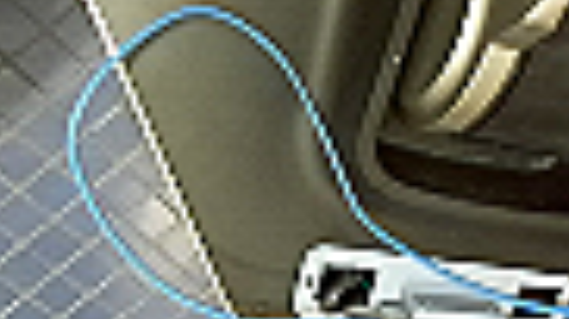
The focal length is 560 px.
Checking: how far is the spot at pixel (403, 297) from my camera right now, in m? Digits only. 0.384
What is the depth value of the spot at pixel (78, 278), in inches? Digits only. 29.2
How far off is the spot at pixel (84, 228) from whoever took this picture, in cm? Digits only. 71.6
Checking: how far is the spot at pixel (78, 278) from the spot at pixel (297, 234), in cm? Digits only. 47.2
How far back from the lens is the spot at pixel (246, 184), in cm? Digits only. 35.1
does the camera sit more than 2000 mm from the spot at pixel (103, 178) no
